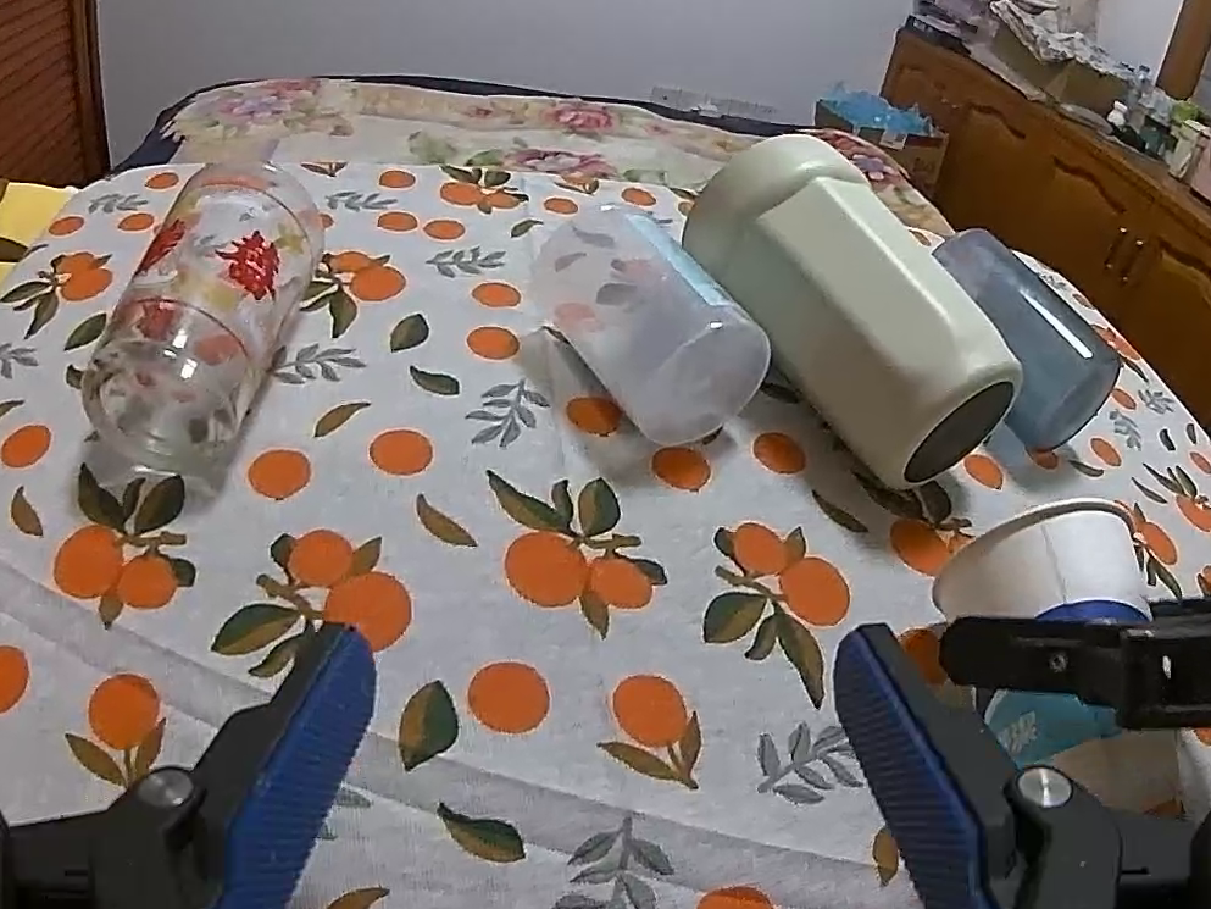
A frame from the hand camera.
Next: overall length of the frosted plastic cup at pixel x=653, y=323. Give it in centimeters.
Around 9.7 centimeters, longest side.

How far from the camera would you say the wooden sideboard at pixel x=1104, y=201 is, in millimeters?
Its depth is about 1353 millimeters.

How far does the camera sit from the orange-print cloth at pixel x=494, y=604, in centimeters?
20.5 centimeters.

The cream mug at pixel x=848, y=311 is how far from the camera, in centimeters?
That's 25.1 centimeters.

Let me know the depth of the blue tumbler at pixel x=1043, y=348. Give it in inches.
It's roughly 11.4 inches from the lens.

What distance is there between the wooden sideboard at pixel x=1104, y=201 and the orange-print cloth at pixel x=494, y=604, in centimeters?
About 171.7 centimeters apart.

